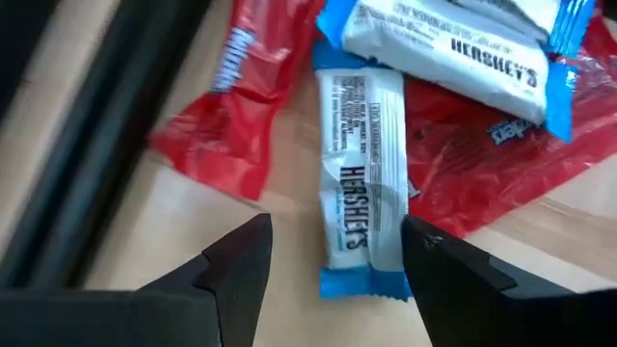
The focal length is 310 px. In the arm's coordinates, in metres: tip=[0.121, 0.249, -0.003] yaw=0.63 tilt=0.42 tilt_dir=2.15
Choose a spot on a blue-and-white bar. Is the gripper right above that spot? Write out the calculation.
Blue-and-white bar: at (362, 183)
Where the gripper would land: (339, 230)
Error right in the picture: about 0.007 m
Error up in the picture: about 0.016 m
Picture right, in the arm's axes = (cos(yaw), sin(yaw)) = (cos(0.63), sin(0.63)) = (0.808, 0.589)
Picture up, in the arm's axes = (-sin(yaw), cos(yaw)) = (-0.589, 0.808)
Move = error right * picture right + error up * picture up = 0.007 * (0.808, 0.589) + 0.016 * (-0.589, 0.808) = (-0.004, 0.017) m
Goal = tip + move = (0.121, 0.249) + (-0.004, 0.017) = (0.117, 0.266) m
Distance to move = sqrt((-0.004)^2 + 0.017^2) = 0.017 m
Lined up (within 0.02 m)? 0.017 < 0.02, so yes
